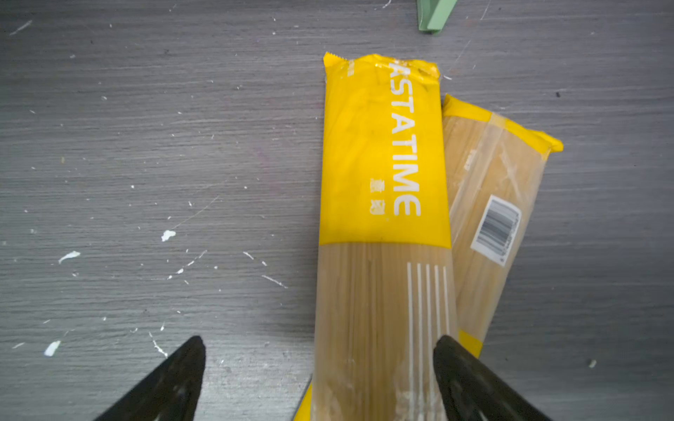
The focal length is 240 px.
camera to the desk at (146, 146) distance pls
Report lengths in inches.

Approximately 8 in.

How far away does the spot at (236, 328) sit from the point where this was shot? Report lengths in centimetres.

It's roughly 17 cm from the lens.

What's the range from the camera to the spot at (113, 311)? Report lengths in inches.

It's 7 in away.

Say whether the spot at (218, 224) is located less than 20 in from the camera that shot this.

Yes

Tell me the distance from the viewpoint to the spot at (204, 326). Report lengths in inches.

Its depth is about 7 in.

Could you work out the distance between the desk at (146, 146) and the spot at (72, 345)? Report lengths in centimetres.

Roughly 15 cm in a straight line.

